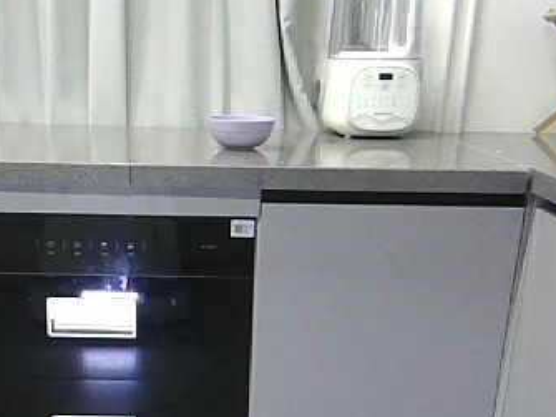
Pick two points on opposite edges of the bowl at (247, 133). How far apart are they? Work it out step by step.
Real size ≈ 11.8 cm
Edges: (209, 133), (271, 133)
Size in the image = 271 − 209 = 62 px
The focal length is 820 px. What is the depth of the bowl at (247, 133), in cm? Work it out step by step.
Depth = focal length × real size / size in the image = 820 × 11.8 / 62 = 156.1 cm
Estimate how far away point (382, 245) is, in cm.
145.9
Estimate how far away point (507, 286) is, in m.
1.49
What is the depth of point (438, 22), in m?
1.91
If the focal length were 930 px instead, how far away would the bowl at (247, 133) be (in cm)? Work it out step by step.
Depth = focal length × real size / size in the image = 930 × 11.8 / 62 = 177.0 cm
